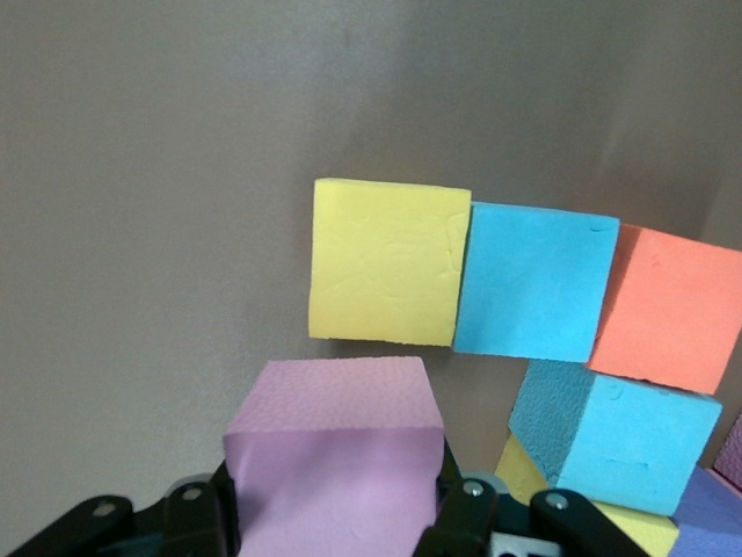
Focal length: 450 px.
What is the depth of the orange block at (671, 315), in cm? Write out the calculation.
True size ≈ 6.1 cm
Edges: (655, 384), (690, 239)
Size in pixels = √((690 − 655)² + (384 − 239)²) = 149 px
Depth = focal length × true size / size in pixels = 450 × 6.1 / 149 = 18.4 cm
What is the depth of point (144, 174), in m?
0.220
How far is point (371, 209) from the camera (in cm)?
16.5
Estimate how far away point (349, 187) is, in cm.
16.3
